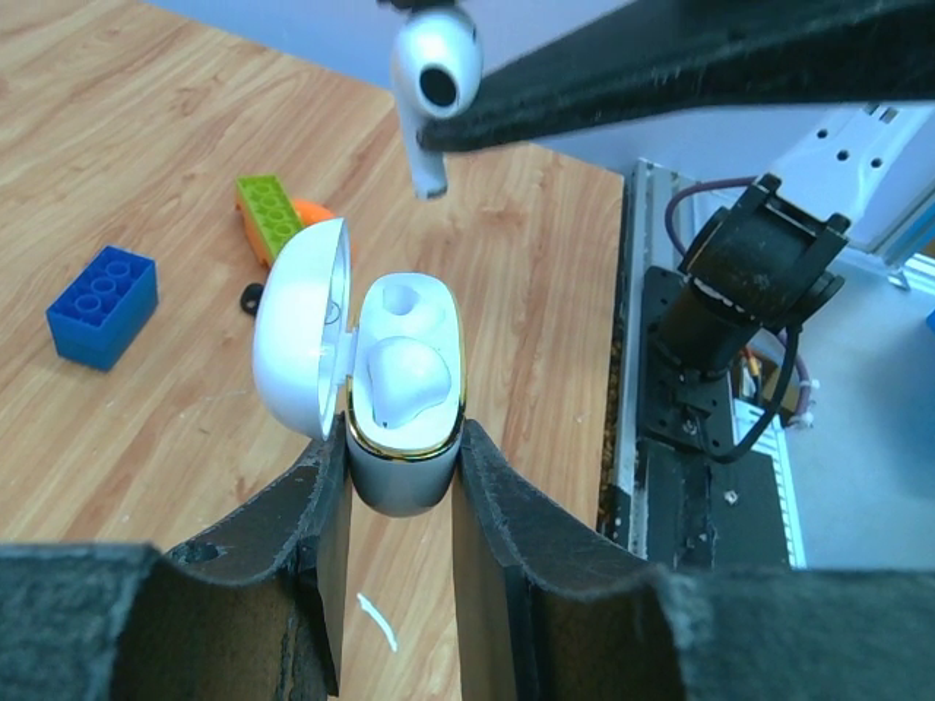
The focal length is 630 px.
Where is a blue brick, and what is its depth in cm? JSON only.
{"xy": [101, 310], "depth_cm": 36.7}
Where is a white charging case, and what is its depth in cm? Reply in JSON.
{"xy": [398, 358], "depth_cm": 11.5}
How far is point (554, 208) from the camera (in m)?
0.618
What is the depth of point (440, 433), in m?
0.113
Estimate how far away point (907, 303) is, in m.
0.653
